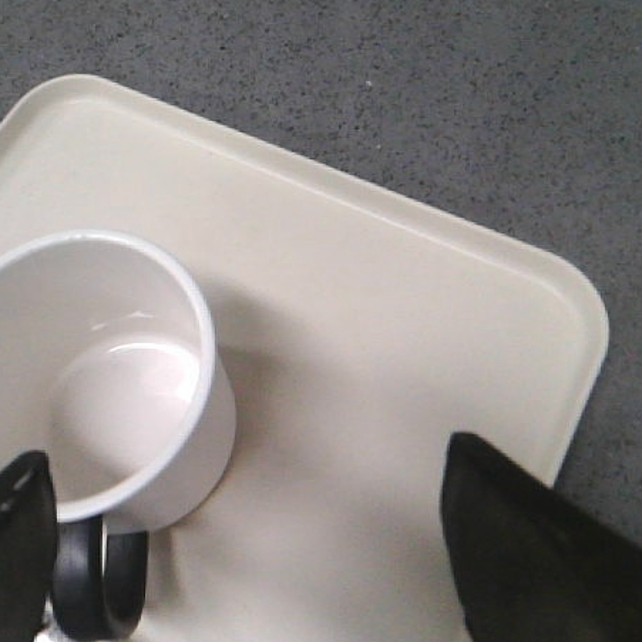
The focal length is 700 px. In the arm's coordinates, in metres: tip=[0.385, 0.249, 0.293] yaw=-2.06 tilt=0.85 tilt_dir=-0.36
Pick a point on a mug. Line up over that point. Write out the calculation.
Mug: pixel (73, 352)
Where the gripper would land: (326, 594)
Gap right in the image ≈ -0.102 m
Gap up in the image ≈ 0.098 m
Image right, in the arm's axes = (cos(yaw), sin(yaw)) = (cos(-2.06), sin(-2.06)) = (-0.470, -0.883)
Image up, in the arm's axes = (-sin(yaw), cos(yaw)) = (0.883, -0.470)
Move = gap right × image right + gap up × image up = -0.102 × (-0.470, -0.883) + 0.098 × (0.883, -0.470) = (0.134, 0.044) m
Target = tip + move = (0.385, 0.249) + (0.134, 0.044) = (0.519, 0.293) m
Length of the move = √(0.134² + 0.044²) = 0.141 m
Already lined up (within 0.02 m)? 0.141 ≥ 0.02, so no
